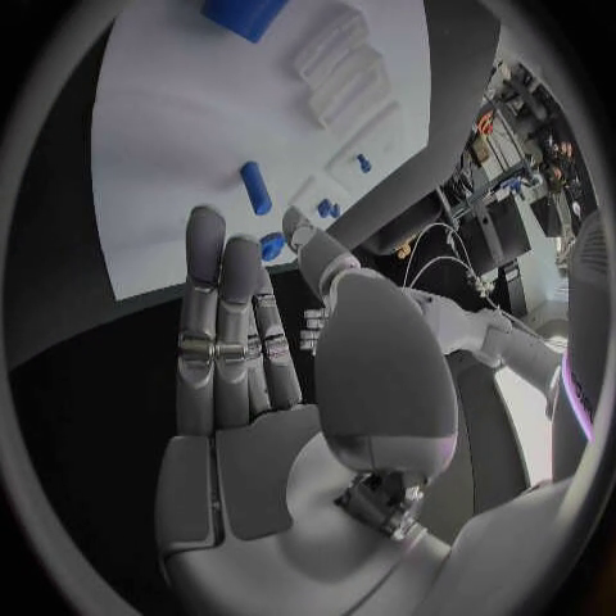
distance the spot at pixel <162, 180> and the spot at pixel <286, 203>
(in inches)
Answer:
about 6.3in
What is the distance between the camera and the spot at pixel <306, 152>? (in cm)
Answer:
about 15.4cm
